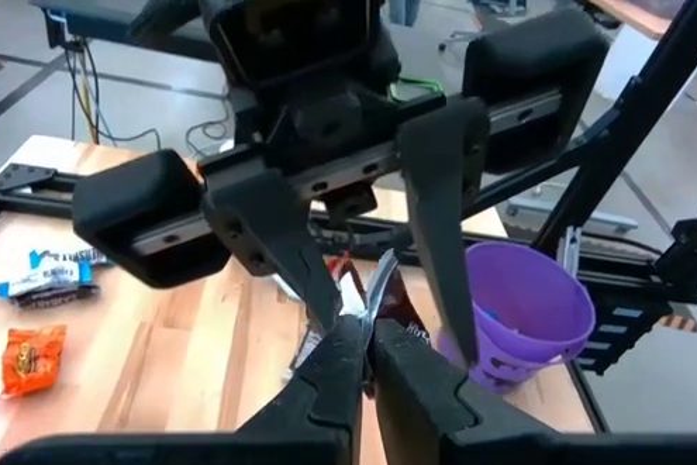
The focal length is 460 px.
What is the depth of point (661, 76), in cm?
45.8
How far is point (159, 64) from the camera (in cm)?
292.7
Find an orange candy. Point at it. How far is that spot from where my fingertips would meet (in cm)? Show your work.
Where the fingertips would meet: at (368, 337), depth ≈ 11.0 cm
Orange candy: at (33, 351), depth ≈ 43.0 cm
Forward = object depth - fingertip depth = 43.0 - 11.0 = 32.0 cm
Right of the fingertips ≈ -28.9 cm
Down from the fingertips ≈ 7.0 cm
Total distance = √(forward² + right² + down²) = √(32.0² + (-28.9)² + 7.0²) = 43.7 cm
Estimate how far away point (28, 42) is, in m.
2.78
